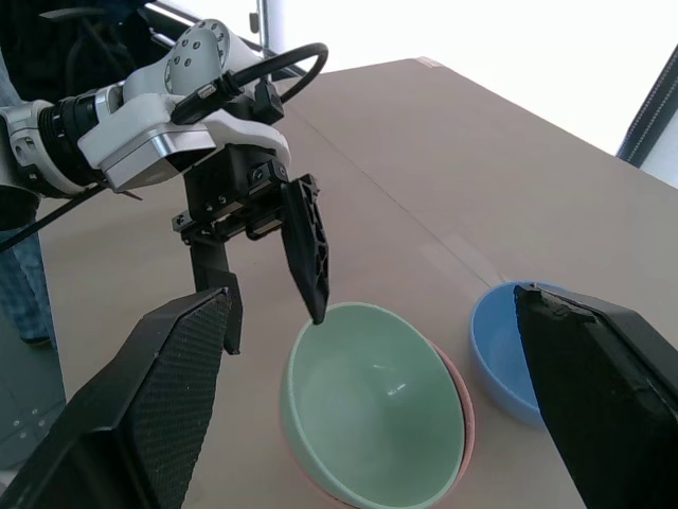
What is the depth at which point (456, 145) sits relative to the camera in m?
0.642

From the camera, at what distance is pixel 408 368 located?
0.304m

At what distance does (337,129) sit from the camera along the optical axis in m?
0.646

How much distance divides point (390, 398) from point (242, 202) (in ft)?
0.586

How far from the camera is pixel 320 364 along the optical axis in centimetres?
30.2

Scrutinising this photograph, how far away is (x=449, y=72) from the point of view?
0.824 meters

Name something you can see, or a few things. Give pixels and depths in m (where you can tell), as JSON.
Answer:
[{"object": "green bowl", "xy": [371, 408], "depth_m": 0.298}, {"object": "blue bowl", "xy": [507, 363]}]

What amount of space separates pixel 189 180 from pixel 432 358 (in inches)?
7.89

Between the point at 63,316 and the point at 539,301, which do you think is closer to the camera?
the point at 539,301

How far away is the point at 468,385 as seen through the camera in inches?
13.49

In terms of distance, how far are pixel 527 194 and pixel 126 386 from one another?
1.930 feet

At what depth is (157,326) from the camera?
0.241 feet

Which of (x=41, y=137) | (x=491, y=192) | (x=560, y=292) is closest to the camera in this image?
(x=560, y=292)

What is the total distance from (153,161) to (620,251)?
1.703 feet

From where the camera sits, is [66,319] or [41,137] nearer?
[41,137]

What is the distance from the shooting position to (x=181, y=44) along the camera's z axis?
0.800 ft

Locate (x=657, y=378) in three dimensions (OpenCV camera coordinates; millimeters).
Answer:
(47, 18, 60)

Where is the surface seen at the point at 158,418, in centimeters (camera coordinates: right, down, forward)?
(-2.7, 2.5, 6.4)
